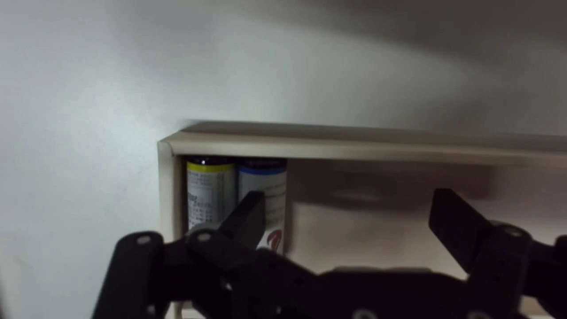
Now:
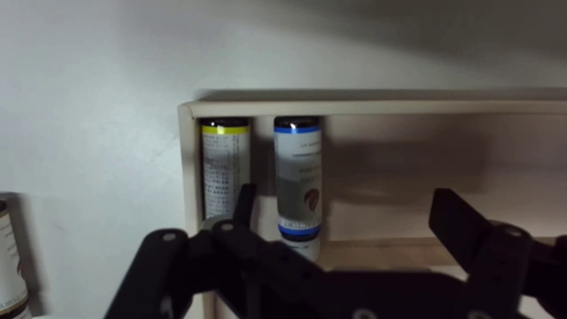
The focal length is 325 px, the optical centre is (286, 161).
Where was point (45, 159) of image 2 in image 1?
[5, 193]
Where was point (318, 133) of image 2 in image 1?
[284, 174]
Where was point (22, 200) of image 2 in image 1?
out of view
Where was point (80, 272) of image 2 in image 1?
[45, 306]
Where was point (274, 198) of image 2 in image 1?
hidden
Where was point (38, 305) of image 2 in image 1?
out of view
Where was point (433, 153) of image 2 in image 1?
[409, 188]
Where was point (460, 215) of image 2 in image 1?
on the gripper
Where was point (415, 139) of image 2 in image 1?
[390, 175]
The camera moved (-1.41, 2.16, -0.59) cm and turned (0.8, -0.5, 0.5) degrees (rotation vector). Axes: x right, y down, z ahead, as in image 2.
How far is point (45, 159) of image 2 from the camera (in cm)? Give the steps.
In image 1: (5, 193)
Lens distortion: small
Without the rotation = (5, 193) rotated by (-0.8, 0.5, -0.5) degrees = (10, 200)
Disparity in y = 200 - 159 = 41 px
Pixels from centre = 200 - 161 = 39 px
Depth = (focal length × move down - pixels from centre × move ahead) / disparity = (325 × 2.16 - 39 × (-0.59)) / 41 = (702 - (-23.01)) / 41 = 725.01 / 41 = 17.7 cm
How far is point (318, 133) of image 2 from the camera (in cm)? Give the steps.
In image 1: (284, 174)
Lens distortion: small
Without the rotation = (284, 174) rotated by (-0.8, 0.5, -0.5) degrees = (287, 179)
Disparity in y = 179 - 133 = 46 px
Pixels from centre = 179 - 161 = 18 px
Depth = (focal length × move down - pixels from centre × move ahead) / disparity = (325 × 2.16 - 18 × (-0.59)) / 46 = (702 - (-10.62)) / 46 = 712.62 / 46 = 15.5 cm
